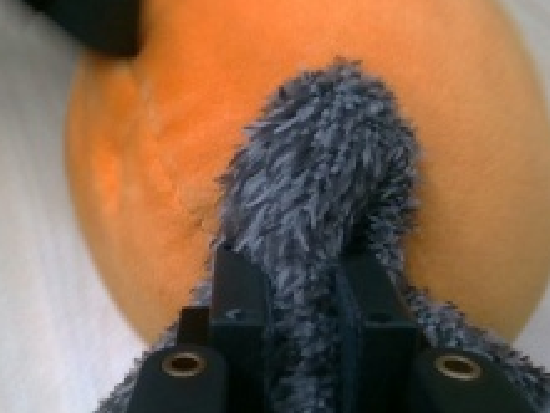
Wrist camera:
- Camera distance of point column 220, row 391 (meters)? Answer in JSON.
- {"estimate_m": 0.061}
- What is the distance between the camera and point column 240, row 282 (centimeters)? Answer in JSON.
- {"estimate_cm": 8.0}
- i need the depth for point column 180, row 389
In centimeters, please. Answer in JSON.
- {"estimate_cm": 6.1}
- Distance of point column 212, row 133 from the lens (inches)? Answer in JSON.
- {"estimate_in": 4.2}
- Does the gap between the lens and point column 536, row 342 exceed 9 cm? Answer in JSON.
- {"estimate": true}
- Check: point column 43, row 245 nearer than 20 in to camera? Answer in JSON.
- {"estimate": true}
